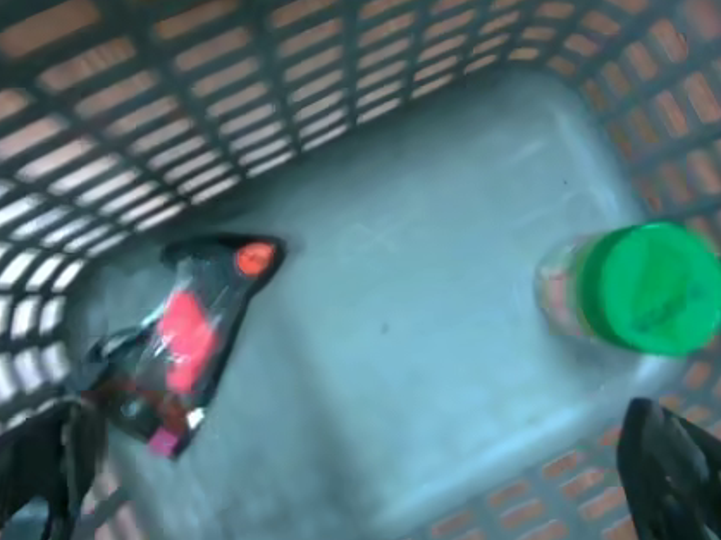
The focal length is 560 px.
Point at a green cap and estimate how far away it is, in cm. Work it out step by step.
Pixel: (639, 282)
Opposite edges: (652, 222), (652, 355)
Size in pixels = 355 - 222 = 133 px
Physical size ≈ 6.4 cm
Depth = focal length * physical size / size in pixels = 560 * 6.4 / 133 = 26.9 cm
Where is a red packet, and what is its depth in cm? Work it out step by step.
Pixel: (193, 336)
Opposite edges: (122, 431), (220, 236)
Size in pixels = sqrt((220 - 122)^2 + (431 - 236)^2) = 218 px
Physical size ≈ 12.5 cm
Depth = focal length * physical size / size in pixels = 560 * 12.5 / 218 = 32.1 cm
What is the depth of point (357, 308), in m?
0.347
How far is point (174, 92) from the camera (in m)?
0.210
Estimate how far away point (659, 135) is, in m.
0.308
